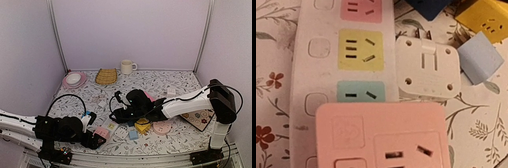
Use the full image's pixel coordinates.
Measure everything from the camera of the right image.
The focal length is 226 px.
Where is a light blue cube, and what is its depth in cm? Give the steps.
Pixel: (479, 60)
Edges: (465, 42), (491, 75)
Span in pixels = √((491 − 465)² + (75 − 42)²) = 42 px
True span ≈ 4.1 cm
Depth = focal length × true span / span in pixels = 226 × 4.1 / 42 = 22.1 cm
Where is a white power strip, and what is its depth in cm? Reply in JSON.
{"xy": [324, 52], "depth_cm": 14.7}
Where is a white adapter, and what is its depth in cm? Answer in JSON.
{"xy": [427, 68], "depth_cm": 19.3}
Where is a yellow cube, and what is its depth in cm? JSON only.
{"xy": [493, 19], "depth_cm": 21.4}
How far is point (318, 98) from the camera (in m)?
0.139
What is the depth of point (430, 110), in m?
0.101
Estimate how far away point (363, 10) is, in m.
0.166
